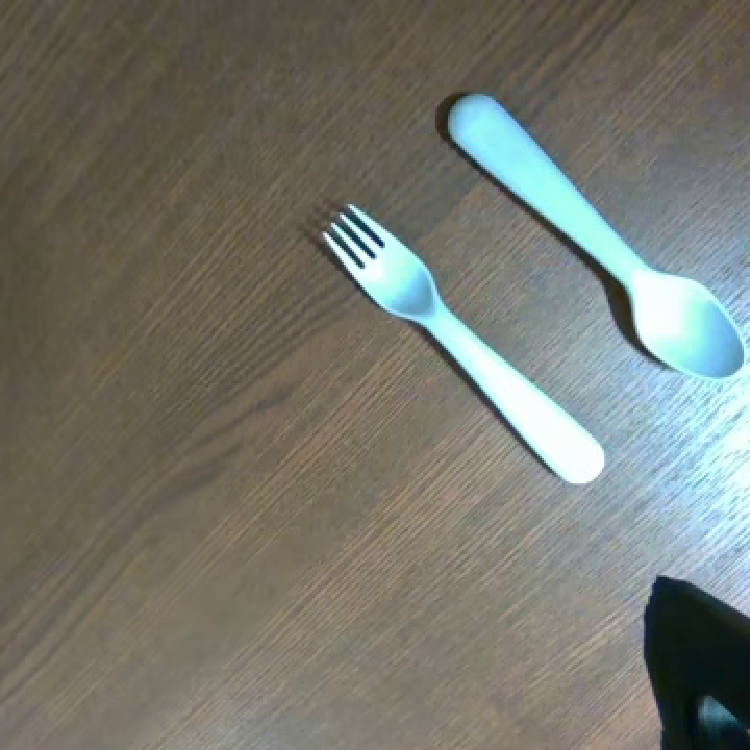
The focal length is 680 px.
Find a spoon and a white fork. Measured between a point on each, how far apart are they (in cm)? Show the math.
Spoon: at (688, 332), depth ≈ 28.4 cm
White fork: at (382, 263), depth ≈ 29.1 cm
Gap in the image plane ≈ 13.2 cm
Depth gap = 29.1 − 28.4 = 0.7 cm
Total distance = √(gap in the image plane² + depth gap²) = √(13.2² + 0.7²) = 13.2 cm
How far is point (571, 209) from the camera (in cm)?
27.9
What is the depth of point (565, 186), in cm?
27.8
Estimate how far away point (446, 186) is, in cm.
28.9
